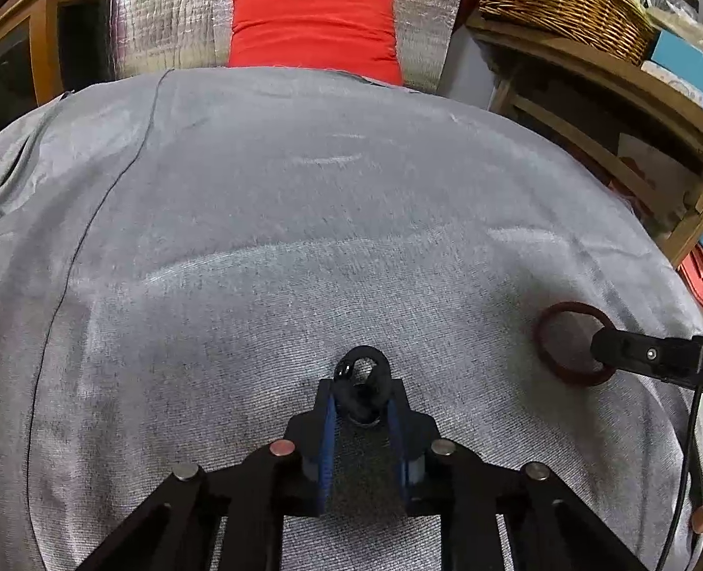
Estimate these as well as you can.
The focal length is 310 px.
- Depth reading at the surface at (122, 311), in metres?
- 0.149 meters
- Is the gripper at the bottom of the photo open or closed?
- The gripper is mostly closed, with its jaws near each other around a small black object.
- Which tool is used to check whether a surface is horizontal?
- A spirit level.
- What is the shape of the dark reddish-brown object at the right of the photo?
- A ring.
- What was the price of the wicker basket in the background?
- The photo cannot show its price.
